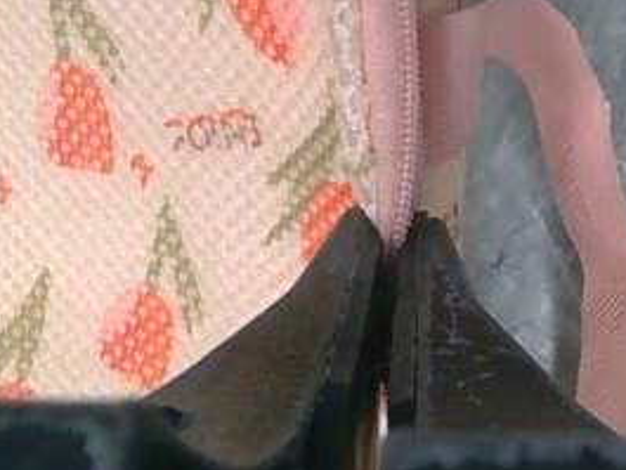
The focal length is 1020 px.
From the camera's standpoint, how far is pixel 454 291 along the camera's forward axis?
108 millimetres

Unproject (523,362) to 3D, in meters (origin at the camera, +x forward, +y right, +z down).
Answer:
(0.090, 0.019, 0.011)

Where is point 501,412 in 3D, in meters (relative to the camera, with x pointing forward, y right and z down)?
(0.079, 0.015, 0.013)

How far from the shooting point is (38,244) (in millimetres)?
201

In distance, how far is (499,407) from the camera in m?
0.080

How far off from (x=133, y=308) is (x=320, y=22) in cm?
7.0

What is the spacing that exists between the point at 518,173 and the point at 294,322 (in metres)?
0.165

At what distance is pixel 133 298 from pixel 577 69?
0.123 m

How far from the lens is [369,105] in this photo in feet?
0.448

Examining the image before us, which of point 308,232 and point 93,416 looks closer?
point 93,416

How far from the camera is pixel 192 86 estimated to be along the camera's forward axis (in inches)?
6.74

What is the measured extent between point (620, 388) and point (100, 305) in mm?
140

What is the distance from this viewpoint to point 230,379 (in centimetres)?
8.8

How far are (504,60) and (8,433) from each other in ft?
0.736

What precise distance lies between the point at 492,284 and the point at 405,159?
13.6cm

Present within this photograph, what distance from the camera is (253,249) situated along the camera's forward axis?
0.173m

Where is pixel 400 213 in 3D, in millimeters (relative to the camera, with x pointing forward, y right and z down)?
(134, 12, -3)

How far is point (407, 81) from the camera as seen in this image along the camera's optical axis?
134 mm

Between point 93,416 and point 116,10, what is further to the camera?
point 116,10

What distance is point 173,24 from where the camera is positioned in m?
0.169
